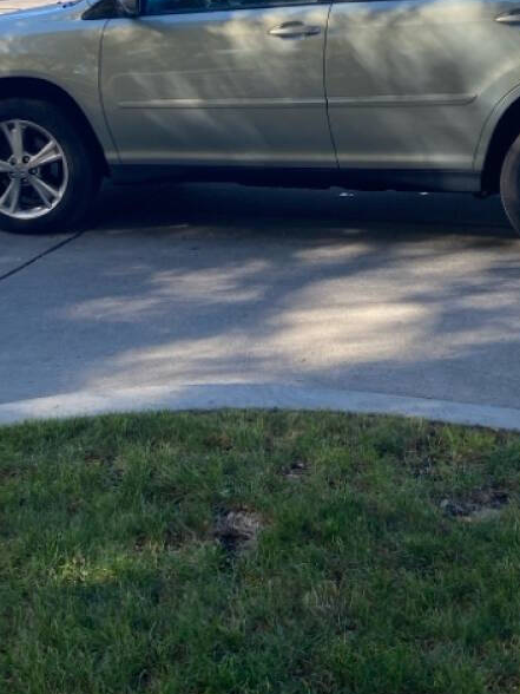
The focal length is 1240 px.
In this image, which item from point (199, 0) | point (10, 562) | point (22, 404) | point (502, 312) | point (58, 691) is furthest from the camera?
point (199, 0)

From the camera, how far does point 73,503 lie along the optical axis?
3622mm

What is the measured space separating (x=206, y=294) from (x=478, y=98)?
5.47 ft

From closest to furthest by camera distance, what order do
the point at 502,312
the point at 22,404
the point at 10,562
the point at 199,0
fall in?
the point at 10,562, the point at 22,404, the point at 502,312, the point at 199,0

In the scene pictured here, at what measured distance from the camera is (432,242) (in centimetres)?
669

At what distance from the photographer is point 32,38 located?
660cm

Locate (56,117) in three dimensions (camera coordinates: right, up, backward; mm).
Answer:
(-1104, 1240, -6677)

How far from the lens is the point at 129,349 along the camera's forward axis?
5.07 m

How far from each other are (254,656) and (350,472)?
0.99 metres

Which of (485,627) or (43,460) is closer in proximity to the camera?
(485,627)

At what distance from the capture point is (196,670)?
2854 millimetres

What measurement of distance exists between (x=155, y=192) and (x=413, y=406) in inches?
158

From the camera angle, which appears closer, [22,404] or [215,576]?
[215,576]

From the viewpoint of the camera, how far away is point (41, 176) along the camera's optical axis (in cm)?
682

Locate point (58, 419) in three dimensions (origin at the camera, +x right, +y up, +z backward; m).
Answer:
(-0.67, -0.23, -4.22)

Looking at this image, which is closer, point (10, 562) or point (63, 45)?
point (10, 562)

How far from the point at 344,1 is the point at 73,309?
2.09 m

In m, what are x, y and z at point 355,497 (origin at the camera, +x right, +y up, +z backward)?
(0.27, -0.42, -3.60)

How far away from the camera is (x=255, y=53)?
6255 millimetres

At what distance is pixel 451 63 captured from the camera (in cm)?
600

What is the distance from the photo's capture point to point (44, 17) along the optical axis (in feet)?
22.1

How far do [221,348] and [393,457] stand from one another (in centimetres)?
135

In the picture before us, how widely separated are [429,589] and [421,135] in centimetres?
349
